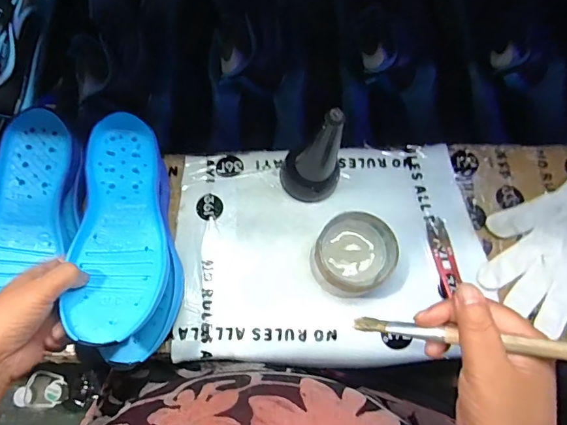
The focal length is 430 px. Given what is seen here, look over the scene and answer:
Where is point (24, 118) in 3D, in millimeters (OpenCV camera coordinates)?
(-284, -103, 444)

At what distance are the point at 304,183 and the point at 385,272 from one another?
0.431 ft

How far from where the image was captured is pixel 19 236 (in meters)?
0.436

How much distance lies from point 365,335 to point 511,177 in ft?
0.910

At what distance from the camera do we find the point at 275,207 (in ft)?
1.694

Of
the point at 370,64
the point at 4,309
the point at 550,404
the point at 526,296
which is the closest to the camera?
the point at 550,404

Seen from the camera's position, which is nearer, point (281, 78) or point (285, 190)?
point (285, 190)

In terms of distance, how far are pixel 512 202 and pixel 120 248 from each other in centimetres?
46.0

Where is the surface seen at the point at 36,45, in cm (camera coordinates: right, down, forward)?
(-37.5, -25.4, 61.8)

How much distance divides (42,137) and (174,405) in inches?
12.95

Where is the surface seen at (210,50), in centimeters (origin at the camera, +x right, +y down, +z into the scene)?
(-11.1, -24.5, 64.4)

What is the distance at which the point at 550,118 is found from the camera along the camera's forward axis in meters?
0.684

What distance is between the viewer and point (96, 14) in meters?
0.624

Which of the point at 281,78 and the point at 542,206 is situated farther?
the point at 281,78

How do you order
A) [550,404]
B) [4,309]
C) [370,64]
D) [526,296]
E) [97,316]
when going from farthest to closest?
[370,64] > [526,296] > [97,316] > [4,309] > [550,404]

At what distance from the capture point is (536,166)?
57.5 centimetres

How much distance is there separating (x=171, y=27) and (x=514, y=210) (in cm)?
52.9

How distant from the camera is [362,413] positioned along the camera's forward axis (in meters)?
0.324

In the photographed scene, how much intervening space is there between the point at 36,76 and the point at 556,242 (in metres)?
0.726

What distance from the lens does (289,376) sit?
35.7 cm

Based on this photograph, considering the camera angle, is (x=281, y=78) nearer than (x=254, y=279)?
No

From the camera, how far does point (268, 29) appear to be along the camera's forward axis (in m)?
0.618

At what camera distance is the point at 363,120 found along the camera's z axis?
62.1cm
